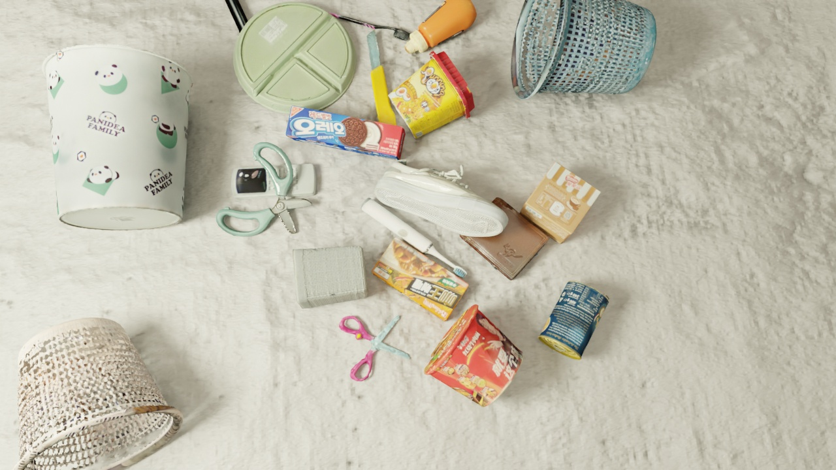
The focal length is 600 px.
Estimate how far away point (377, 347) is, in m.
1.00
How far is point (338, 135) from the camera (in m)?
1.04
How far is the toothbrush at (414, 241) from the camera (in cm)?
104.8
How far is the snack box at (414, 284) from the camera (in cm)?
102.9
